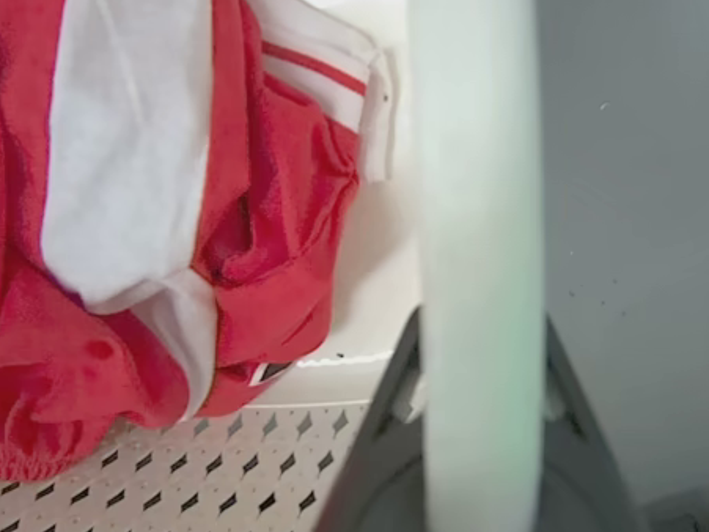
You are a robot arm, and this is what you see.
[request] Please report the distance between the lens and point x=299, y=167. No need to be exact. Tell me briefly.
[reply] Point x=299, y=167 has a depth from the camera of 18 cm.
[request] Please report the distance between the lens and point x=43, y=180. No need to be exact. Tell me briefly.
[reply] Point x=43, y=180 has a depth from the camera of 20 cm.
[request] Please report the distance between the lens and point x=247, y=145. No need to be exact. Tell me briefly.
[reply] Point x=247, y=145 has a depth from the camera of 18 cm.
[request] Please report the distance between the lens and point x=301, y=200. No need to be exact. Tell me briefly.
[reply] Point x=301, y=200 has a depth from the camera of 18 cm.
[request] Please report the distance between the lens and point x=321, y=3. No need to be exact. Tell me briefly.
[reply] Point x=321, y=3 has a depth from the camera of 17 cm.
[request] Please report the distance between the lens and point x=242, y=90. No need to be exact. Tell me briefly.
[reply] Point x=242, y=90 has a depth from the camera of 18 cm.
